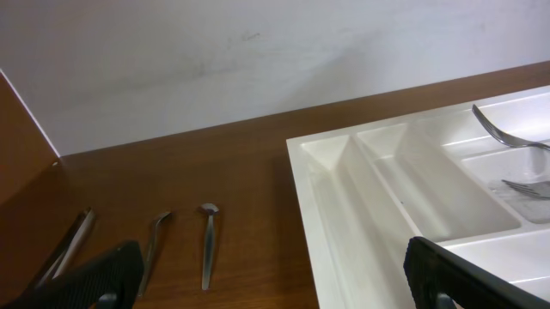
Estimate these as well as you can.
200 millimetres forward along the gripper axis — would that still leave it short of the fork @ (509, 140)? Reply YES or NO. YES
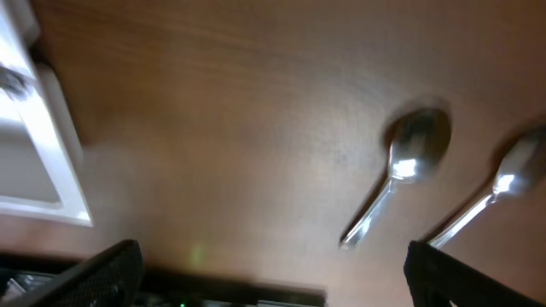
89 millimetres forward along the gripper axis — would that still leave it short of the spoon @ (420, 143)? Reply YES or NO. YES
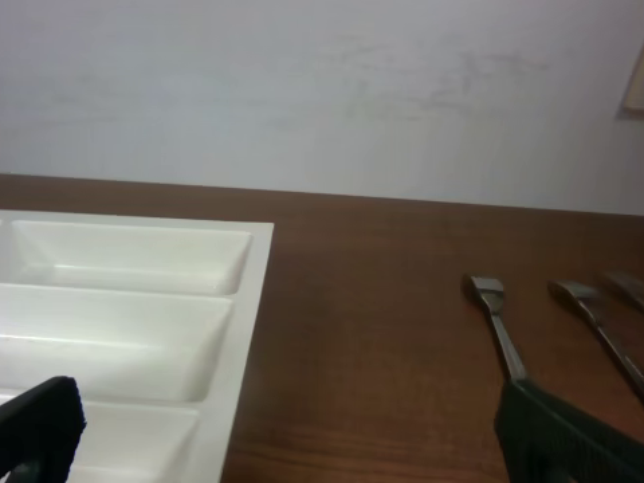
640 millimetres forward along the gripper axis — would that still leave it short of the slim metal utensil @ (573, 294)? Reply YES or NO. NO
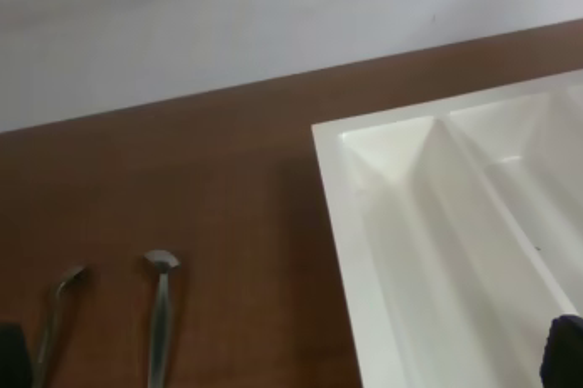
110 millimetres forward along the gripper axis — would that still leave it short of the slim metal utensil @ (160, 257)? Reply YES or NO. YES
